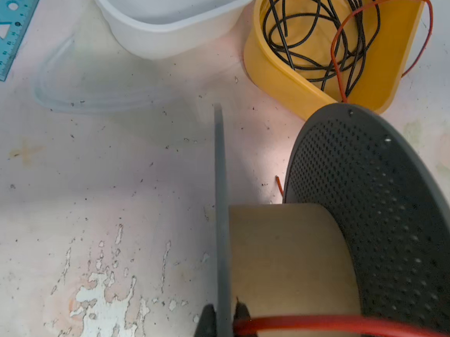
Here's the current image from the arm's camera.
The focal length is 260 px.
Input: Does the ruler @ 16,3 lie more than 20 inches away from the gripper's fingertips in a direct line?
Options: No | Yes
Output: No
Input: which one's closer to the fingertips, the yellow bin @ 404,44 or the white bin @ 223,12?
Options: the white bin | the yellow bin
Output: the white bin
